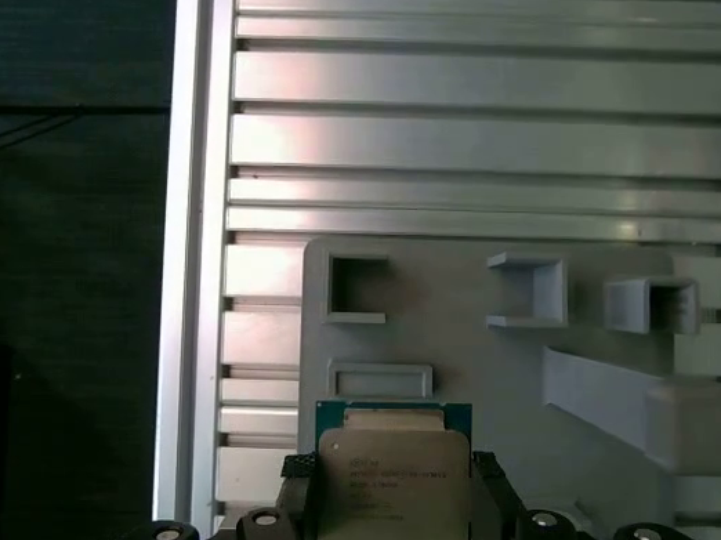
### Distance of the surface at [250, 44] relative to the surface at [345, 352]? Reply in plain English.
It's about 19.9cm.

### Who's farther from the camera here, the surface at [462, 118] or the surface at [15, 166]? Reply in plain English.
The surface at [15, 166] is the more distant one.

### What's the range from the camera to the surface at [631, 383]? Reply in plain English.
Roughly 21.8cm.

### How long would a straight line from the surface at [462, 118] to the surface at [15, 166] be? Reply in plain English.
Approximately 119.3cm.

